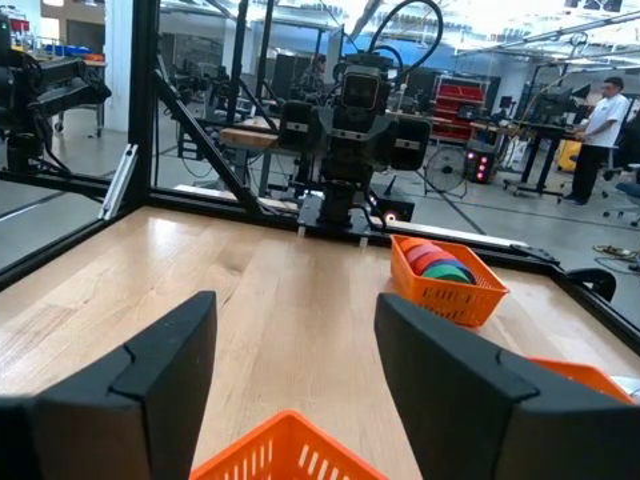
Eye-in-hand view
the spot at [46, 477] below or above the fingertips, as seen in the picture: below
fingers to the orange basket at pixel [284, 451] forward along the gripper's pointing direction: 10.0 centimeters
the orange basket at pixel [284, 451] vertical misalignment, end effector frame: down by 15.2 centimeters
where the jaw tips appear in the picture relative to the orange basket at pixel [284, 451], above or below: above
